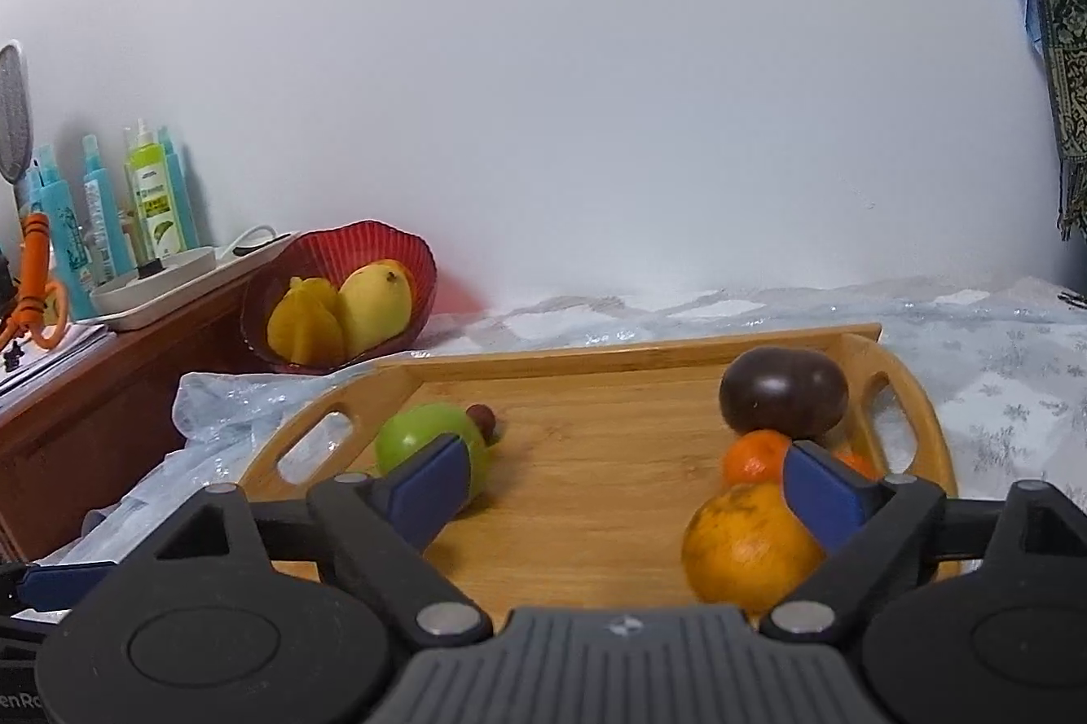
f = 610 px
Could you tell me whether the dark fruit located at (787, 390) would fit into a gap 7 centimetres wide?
Yes.
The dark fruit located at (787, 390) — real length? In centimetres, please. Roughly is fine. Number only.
6
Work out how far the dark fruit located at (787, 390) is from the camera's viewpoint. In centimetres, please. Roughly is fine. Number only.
28
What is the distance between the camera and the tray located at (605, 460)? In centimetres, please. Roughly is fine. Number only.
32
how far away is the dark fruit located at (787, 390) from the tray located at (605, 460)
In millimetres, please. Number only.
108
